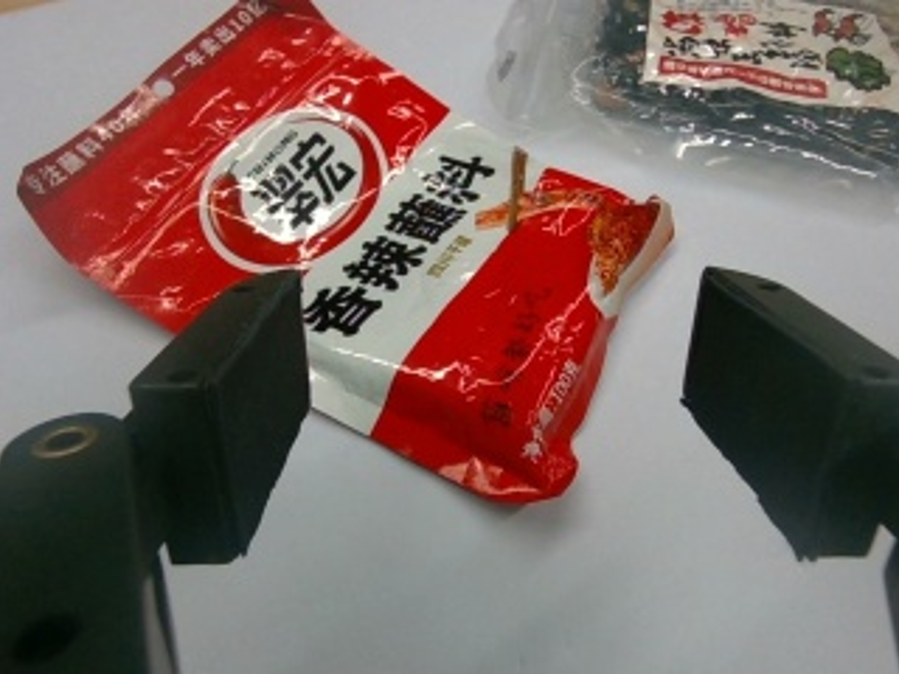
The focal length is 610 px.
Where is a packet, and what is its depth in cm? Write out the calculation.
Location: (276, 161)
Edge pixels: (125, 101), (599, 368)
Span in the image = √((599 - 125)² + (368 - 101)²) = 544 px
True span ≈ 20.8 cm
Depth = focal length · true span / span in the image = 610 · 20.8 / 544 = 23.3 cm
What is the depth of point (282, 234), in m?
0.24
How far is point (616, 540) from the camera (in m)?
0.18
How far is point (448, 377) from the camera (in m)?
0.19
